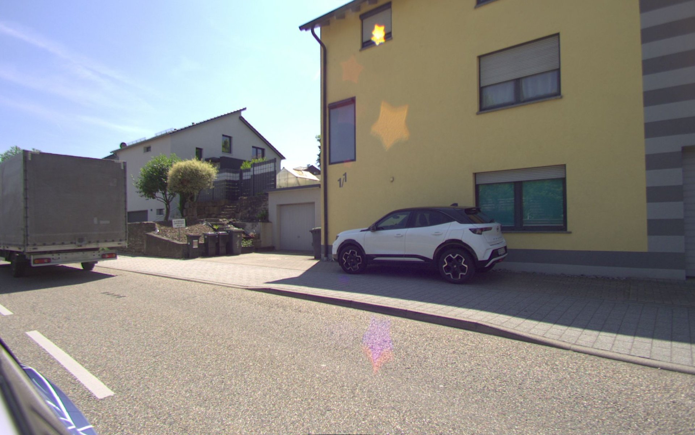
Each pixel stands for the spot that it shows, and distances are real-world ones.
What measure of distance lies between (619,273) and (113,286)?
36.5 ft

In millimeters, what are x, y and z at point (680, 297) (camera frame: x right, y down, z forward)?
(5088, 1182, 5427)

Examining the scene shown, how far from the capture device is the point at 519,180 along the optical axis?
28.0 feet

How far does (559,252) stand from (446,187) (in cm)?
295

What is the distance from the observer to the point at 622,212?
23.7 feet

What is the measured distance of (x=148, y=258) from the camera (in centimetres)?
1477

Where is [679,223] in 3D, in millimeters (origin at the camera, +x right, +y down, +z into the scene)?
(6306, 123, 6744)

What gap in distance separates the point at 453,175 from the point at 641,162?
376 cm

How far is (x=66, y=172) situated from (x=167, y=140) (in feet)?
62.0

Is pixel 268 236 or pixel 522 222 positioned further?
pixel 268 236

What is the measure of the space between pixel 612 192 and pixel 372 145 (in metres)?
6.00

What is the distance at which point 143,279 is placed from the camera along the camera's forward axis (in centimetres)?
974

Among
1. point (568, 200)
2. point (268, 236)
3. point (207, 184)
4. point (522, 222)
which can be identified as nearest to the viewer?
point (568, 200)

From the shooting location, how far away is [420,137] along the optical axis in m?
9.99

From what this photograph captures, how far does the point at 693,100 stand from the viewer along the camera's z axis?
6682 mm

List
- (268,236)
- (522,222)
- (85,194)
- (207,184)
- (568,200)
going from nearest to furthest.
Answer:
1. (568,200)
2. (522,222)
3. (85,194)
4. (268,236)
5. (207,184)

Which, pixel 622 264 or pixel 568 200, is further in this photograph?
pixel 568 200

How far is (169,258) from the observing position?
13965mm

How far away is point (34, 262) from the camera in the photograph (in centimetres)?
942

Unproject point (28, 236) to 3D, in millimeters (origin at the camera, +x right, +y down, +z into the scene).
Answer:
(-7156, 454, 8232)

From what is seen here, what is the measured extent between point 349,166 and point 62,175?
24.7 feet

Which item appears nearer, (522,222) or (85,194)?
(522,222)

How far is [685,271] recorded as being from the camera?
22.0 ft
